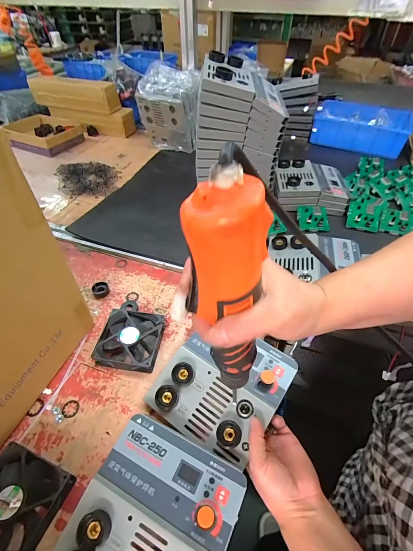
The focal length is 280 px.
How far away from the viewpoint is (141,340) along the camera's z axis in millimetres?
448

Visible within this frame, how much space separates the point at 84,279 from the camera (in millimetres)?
569

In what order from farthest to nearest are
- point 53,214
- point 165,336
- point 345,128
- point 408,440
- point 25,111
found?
1. point 25,111
2. point 345,128
3. point 53,214
4. point 165,336
5. point 408,440

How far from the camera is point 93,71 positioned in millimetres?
1836

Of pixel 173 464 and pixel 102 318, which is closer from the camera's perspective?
pixel 173 464

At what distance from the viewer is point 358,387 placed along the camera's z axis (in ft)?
3.098

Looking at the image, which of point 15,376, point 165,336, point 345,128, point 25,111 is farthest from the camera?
point 25,111

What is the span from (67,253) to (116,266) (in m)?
0.125

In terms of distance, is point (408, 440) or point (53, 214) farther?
point (53, 214)

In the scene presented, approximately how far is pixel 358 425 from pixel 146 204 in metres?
0.944

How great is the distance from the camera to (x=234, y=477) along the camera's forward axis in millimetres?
310

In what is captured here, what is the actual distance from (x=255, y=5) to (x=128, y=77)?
511 mm

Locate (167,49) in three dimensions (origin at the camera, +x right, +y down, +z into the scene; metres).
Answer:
(-0.288, -1.675, 2.102)

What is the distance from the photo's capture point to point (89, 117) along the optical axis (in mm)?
1137

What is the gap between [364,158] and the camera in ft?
2.764

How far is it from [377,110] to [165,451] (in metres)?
1.247

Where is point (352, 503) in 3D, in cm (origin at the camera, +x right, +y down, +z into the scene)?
(17.9, 28.0, 34.9)

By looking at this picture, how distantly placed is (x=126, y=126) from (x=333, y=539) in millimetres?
1233

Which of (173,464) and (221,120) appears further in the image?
(221,120)

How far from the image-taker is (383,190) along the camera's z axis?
28.89 inches

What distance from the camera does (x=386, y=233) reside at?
633 millimetres

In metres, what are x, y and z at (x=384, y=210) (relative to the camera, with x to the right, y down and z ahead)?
(0.417, -0.152, 0.665)

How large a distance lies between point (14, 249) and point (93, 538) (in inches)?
12.85
